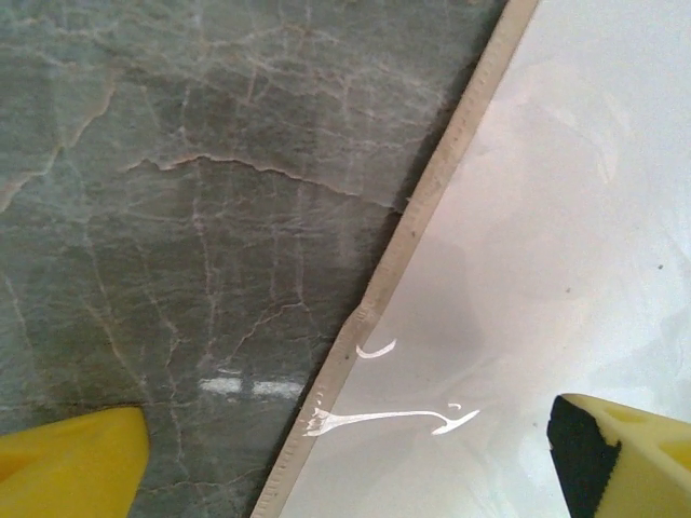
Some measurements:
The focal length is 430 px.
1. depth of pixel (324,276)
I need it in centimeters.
9.4 cm
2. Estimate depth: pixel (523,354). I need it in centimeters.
11.1 cm
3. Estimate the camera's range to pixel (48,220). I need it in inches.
3.1 in
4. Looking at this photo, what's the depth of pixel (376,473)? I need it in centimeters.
11.2 cm
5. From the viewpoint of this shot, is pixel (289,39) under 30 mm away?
Nope
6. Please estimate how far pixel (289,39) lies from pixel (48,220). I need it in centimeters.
5.7 cm
